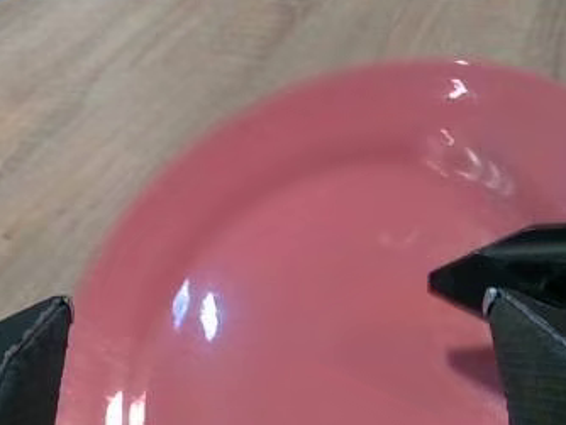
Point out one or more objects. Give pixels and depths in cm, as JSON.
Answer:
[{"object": "plate", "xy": [378, 331], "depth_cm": 21.0}]

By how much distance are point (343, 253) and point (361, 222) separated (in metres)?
0.01

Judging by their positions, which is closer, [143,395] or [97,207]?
[143,395]

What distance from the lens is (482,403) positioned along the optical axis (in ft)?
0.62

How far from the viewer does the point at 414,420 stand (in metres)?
0.19

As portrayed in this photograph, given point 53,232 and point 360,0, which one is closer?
point 53,232

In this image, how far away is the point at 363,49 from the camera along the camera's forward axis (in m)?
0.47

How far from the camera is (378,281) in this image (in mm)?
221

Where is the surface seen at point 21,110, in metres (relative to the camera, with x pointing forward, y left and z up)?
(0.472, 0.184, 0.072)

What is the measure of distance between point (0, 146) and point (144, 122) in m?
0.10

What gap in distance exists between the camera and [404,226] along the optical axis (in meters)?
0.23

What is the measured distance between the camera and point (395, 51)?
18.13 inches

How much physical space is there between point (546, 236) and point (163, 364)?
0.12 m

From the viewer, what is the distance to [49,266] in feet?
1.05

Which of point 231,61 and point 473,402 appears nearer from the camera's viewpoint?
point 473,402

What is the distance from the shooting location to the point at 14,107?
0.48 meters

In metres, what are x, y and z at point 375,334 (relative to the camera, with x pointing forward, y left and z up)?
(0.210, -0.027, -0.037)

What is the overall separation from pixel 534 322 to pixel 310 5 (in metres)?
0.48
